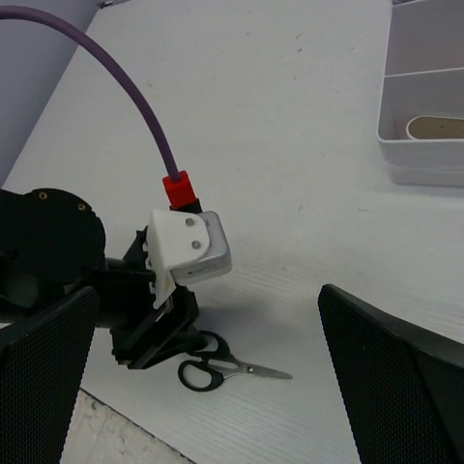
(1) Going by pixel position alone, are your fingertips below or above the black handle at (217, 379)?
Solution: Above.
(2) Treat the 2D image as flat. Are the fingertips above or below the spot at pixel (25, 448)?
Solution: Above.
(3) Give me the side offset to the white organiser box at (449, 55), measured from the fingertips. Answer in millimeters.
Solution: Right by 202mm.
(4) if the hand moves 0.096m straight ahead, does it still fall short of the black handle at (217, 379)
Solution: No.
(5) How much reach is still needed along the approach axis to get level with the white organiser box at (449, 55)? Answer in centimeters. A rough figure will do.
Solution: 24cm.
